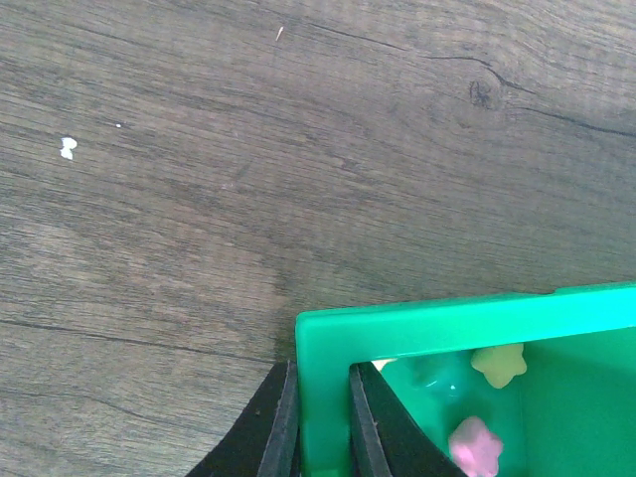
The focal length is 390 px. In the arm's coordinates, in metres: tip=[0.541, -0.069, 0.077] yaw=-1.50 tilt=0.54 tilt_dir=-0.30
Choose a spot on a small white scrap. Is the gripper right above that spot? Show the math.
Small white scrap: pixel (70, 143)
Where the gripper would land: (324, 383)
Offset right in the image ≈ -0.083 m
Offset up in the image ≈ 0.076 m
Image right, in the arm's axes = (cos(yaw), sin(yaw)) = (cos(-1.50), sin(-1.50)) = (0.071, -0.997)
Image up, in the arm's axes = (-sin(yaw), cos(yaw)) = (0.997, 0.071)
Move = offset right × image right + offset up × image up = -0.083 × (0.071, -0.997) + 0.076 × (0.997, 0.071) = (0.070, 0.088) m
Target = tip + move = (0.541, -0.069) + (0.070, 0.088) = (0.611, 0.019) m
Length of the move = √(0.070² + 0.088²) = 0.112 m
Lined up (within 0.02 m)? 0.112 ≥ 0.02, so no
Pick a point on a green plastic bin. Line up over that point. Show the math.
Green plastic bin: pixel (563, 417)
Where the gripper would land: (324, 383)
Offset right in the image ≈ 0.099 m
Offset up in the image ≈ -0.028 m
Image right, in the arm's axes = (cos(yaw), sin(yaw)) = (cos(-1.50), sin(-1.50)) = (0.071, -0.997)
Image up, in the arm's axes = (-sin(yaw), cos(yaw)) = (0.997, 0.071)
Move = offset right × image right + offset up × image up = 0.099 × (0.071, -0.997) + (-0.028) × (0.997, 0.071) = (-0.021, -0.101) m
Target = tip + move = (0.541, -0.069) + (-0.021, -0.101) = (0.520, -0.170) m
Length of the move = √((-0.021)² + (-0.101)²) = 0.103 m
Lined up before the move (within 0.02 m)? 0.103 ≥ 0.02, so no
